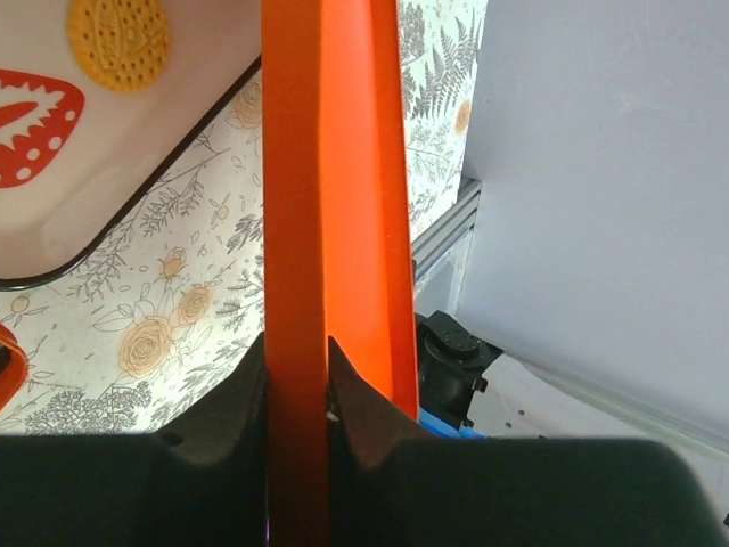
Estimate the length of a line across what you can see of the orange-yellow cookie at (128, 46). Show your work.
Real span ≈ 4.6 cm
Edges: (71, 46), (169, 46)
Span in pixels = 169 - 71 = 98 px
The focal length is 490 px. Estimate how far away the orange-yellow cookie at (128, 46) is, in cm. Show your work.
Depth = focal length * real span / span in pixels = 490 * 4.6 / 98 = 23.0 cm
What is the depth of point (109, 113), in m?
0.230
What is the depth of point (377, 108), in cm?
27.1
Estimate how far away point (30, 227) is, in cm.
22.1
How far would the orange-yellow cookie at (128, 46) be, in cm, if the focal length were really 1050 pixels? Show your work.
Depth = focal length * real span / span in pixels = 1050 * 4.6 / 98 = 49.3 cm
